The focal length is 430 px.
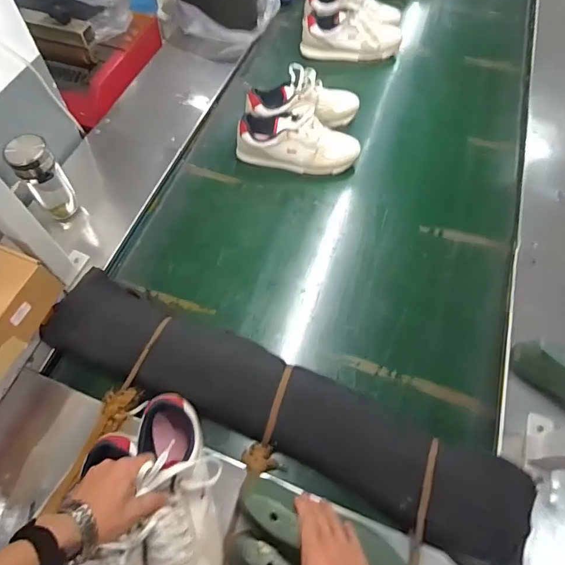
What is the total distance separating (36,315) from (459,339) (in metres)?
0.737

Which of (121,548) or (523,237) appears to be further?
(523,237)

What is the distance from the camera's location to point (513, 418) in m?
0.759

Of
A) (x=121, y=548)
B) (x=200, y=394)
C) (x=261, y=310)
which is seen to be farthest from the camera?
(x=261, y=310)

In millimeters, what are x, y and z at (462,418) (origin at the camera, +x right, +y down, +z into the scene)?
(303, 226, 786)

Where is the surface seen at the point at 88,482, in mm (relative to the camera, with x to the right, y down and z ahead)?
(-243, 247, 560)

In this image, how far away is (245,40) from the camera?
3.954 ft

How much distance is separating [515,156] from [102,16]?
1.135 m

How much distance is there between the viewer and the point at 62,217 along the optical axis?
892 millimetres

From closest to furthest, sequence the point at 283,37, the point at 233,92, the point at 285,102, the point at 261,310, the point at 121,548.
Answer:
the point at 121,548, the point at 261,310, the point at 285,102, the point at 233,92, the point at 283,37

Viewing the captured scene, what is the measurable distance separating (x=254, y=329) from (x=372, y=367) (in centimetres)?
23.3

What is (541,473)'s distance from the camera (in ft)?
2.394

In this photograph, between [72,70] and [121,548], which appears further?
[72,70]

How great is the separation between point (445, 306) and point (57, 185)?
0.829 metres

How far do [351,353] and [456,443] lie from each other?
22.1cm

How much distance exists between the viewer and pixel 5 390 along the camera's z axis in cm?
73.5

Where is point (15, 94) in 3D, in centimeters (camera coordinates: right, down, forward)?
(-51.5, -36.2, 77.0)

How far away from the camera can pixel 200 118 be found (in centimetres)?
107.1

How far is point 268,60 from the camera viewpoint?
3.992ft

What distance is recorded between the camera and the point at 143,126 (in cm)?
114.1

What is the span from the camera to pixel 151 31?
116.4 centimetres

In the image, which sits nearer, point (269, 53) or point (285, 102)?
point (285, 102)

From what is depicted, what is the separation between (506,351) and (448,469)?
231mm
